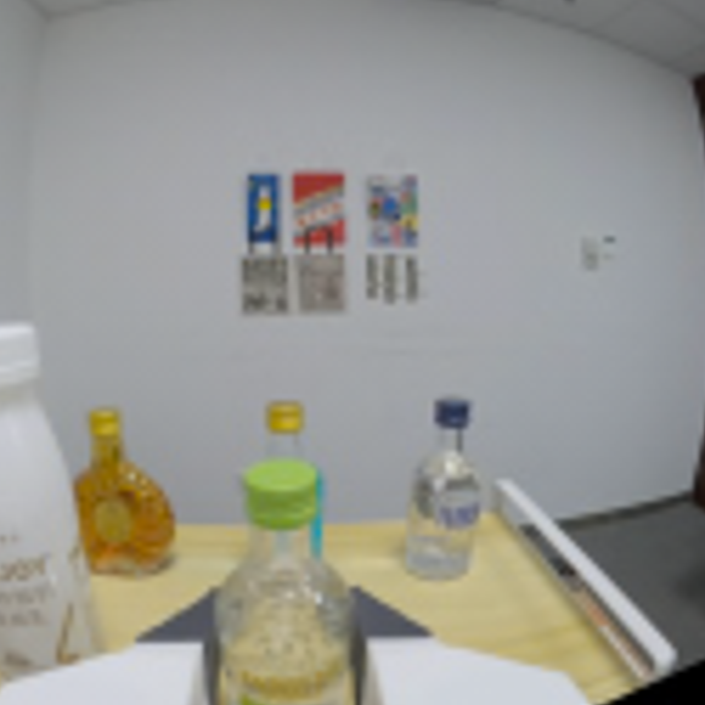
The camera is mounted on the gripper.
Question: Quick sanity check: the yellow-capped bottle seen at column 290, row 425 more than 50 centimeters out from the camera? Answer yes or no.
Answer: No

Question: Range to the round amber bottle seen at column 126, row 504 (centimeters)? No need to be exact. Digits only.
Answer: 23

Question: What depth does the camera see the tall white bottle seen at column 8, row 493 at (centimeters)? No need to be exact. Digits only.
Answer: 12

Question: How much distance separates the camera from the wooden top shelf seen at column 549, row 583 (centimeters)? No need to be exact. Digits only.
Answer: 24

Question: Which is further into the scene, the green cap seen at column 279, row 499 or the spot at pixel column 273, row 64?
Answer: spot at pixel column 273, row 64

Question: Verify: the spot at pixel column 64, row 81 has smaller depth from the camera than the spot at pixel column 284, row 527. Answer yes or no.
Answer: No

Question: Of the two, the spot at pixel column 149, row 538 and the spot at pixel column 572, row 386, which one is farther back?
Answer: spot at pixel column 572, row 386

